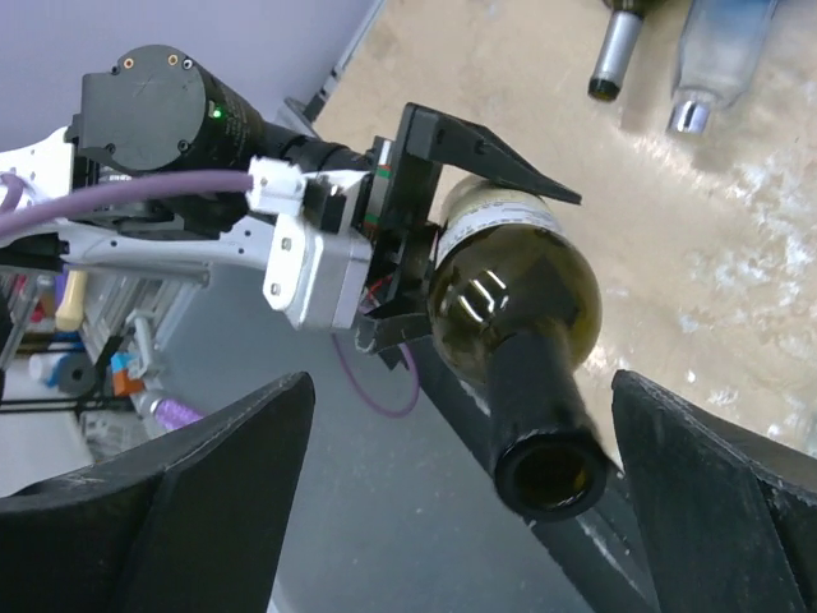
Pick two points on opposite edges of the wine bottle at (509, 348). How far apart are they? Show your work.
Physical size ≈ 6.3 cm
Endpoints: (438, 352), (594, 345)
Size in the image = √((594 − 438)² + (352 − 345)²) = 156 px
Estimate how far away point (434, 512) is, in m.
0.624
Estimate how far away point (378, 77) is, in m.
0.710
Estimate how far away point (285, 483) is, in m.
0.125
